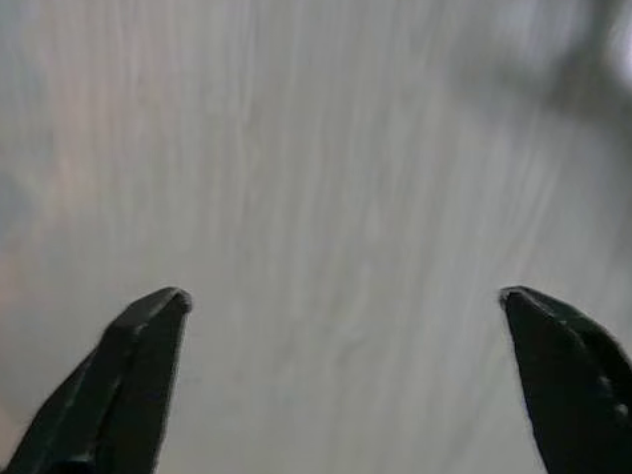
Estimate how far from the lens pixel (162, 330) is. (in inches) 3.8 inches
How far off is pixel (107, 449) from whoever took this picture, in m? 0.071 meters
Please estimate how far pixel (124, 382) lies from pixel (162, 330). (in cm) 2.0 centimeters
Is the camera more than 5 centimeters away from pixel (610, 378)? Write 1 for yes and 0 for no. 1
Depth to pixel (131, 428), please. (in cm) 7.9 centimeters
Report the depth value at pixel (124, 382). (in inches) 3.0 inches
